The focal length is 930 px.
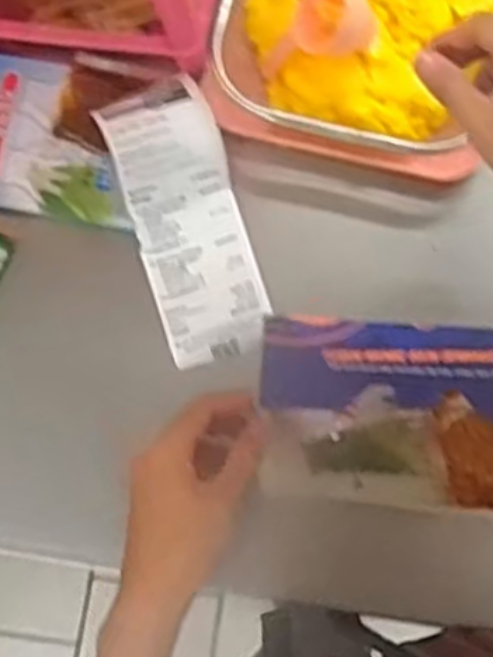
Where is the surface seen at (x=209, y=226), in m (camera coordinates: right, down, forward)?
(-0.026, -0.076, 0.690)

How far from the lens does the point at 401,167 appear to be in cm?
68.0

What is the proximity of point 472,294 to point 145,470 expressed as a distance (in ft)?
0.937

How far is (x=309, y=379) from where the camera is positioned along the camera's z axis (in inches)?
20.59

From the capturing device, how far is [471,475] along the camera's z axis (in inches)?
24.91

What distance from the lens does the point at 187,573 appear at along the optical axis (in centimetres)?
56.8

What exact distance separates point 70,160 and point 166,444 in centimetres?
22.6

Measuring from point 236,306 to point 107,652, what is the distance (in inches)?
9.56

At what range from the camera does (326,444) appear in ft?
2.069

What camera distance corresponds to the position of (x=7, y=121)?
27.16 inches

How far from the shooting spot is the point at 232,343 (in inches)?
26.75

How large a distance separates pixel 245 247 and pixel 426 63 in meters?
0.233

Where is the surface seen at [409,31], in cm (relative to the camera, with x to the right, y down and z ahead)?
(11.7, -21.5, 64.7)

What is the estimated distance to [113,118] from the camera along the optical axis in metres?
0.647

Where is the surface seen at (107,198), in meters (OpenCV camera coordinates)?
(-0.100, -0.095, 0.684)

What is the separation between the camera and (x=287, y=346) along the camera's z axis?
52.5 centimetres
